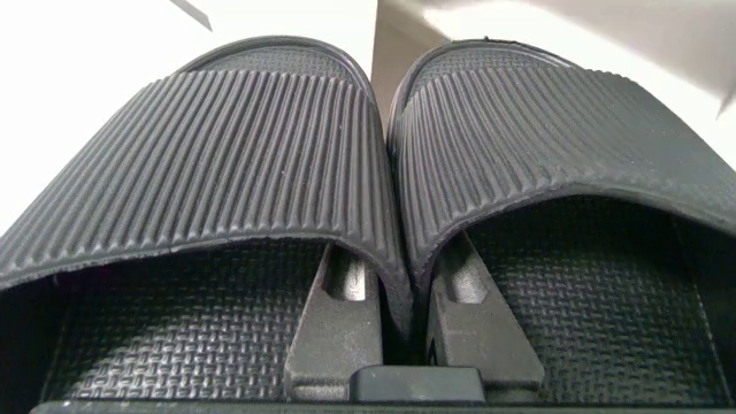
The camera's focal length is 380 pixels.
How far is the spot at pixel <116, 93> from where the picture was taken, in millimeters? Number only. 1023
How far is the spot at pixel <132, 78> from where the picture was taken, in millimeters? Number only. 1051
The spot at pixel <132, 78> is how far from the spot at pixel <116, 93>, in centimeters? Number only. 6.4
